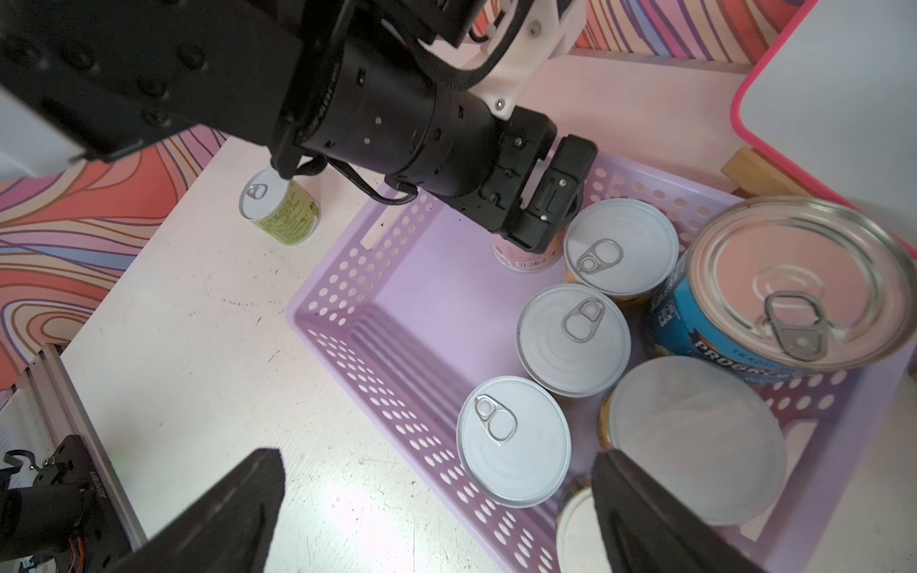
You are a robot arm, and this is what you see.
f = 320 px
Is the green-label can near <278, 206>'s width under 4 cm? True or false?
false
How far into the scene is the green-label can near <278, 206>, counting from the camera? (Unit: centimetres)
Approximately 38.8 cm.
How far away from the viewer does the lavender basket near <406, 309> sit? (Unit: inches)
I'd say 13.8 in.
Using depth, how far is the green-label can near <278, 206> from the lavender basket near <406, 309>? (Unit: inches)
Roughly 7.8 in.
